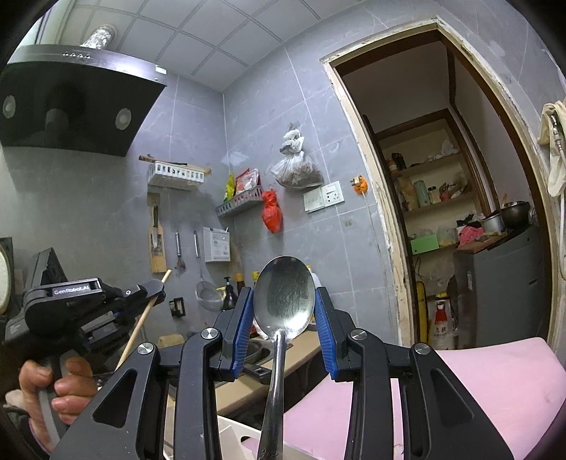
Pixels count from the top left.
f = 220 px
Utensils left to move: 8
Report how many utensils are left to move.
8 utensils

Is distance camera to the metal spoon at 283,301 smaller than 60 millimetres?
Nope.

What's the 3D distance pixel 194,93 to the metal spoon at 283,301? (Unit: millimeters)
Around 1517 millimetres.

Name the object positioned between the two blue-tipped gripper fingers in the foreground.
A shiny metal spoon is between the fingers.

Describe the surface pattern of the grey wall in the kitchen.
The grey wall is covered in large tiles separated by thin lines.

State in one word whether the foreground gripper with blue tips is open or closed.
Open

